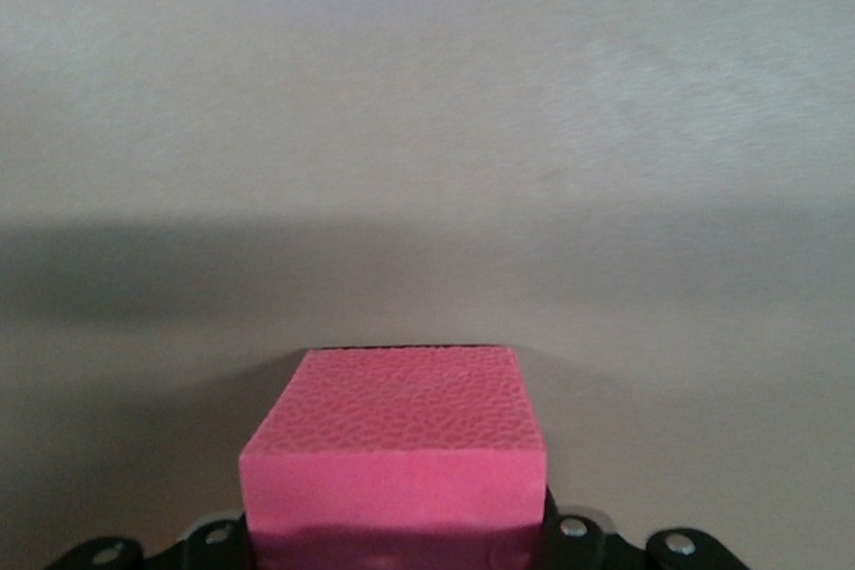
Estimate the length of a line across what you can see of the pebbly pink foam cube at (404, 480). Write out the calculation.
Actual span ≈ 5.7 cm
Edges: (242, 480), (545, 480)
Span in pixels = 545 − 242 = 303 px
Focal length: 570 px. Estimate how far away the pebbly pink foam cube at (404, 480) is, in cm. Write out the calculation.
Distance = focal length × actual span / span in pixels = 570 × 5.7 / 303 = 10.7 cm
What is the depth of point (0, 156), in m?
0.163
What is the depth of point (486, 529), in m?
0.108
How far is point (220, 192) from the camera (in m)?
0.165
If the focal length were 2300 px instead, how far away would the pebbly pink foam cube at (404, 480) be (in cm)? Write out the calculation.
Distance = focal length × actual span / span in pixels = 2300 × 5.7 / 303 = 43.3 cm
